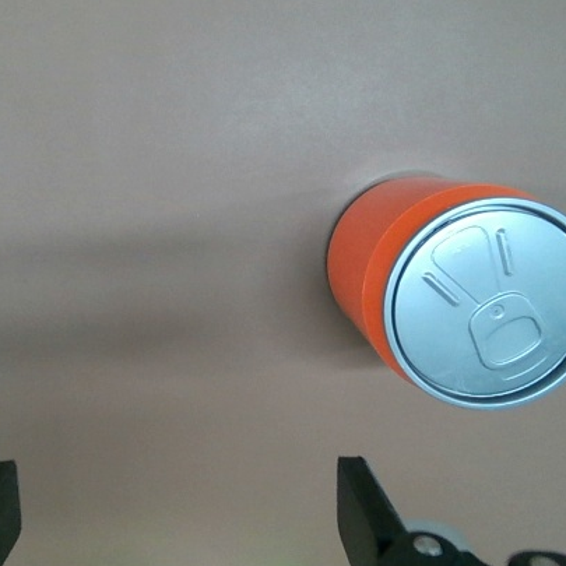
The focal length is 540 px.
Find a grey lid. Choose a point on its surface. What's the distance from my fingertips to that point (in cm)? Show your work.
Where the fingertips would meet: pixel (178, 466), depth ≈ 16.4 cm
Grey lid: pixel (495, 295), depth ≈ 40.3 cm
Ahead = object depth - fingertip depth = 40.3 - 16.4 = 23.9 cm
Right of the fingertips ≈ 22.1 cm
Down from the fingertips ≈ -4.0 cm
Straight-line distance = √(ahead² + right² + down²) = √(23.9² + 22.1² + (-4.0)²) = 32.8 cm
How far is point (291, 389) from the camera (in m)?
0.64
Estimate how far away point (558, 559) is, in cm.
9.9
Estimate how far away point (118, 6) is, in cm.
56.4
